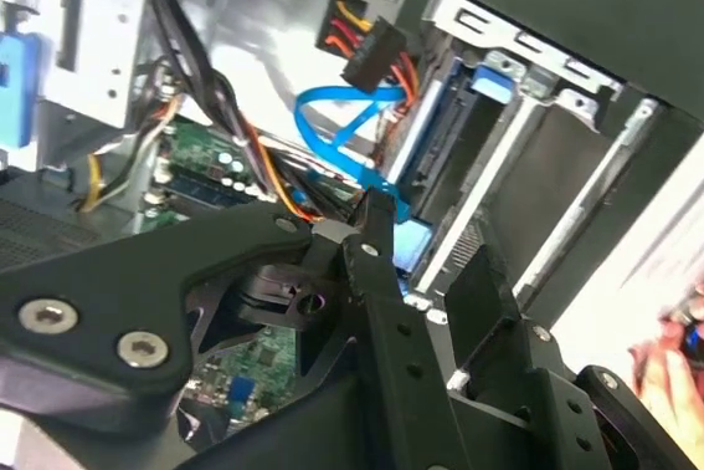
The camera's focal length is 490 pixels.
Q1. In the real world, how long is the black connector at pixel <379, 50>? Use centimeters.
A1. 2.4 centimeters.

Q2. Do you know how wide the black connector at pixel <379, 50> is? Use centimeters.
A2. 1.3 centimeters.

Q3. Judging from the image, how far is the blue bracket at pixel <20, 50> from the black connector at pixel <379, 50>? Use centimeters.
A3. 13.7 centimeters.

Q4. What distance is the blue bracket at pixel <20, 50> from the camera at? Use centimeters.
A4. 18.4 centimeters.

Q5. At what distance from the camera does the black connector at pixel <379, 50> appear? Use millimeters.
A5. 169 millimeters.

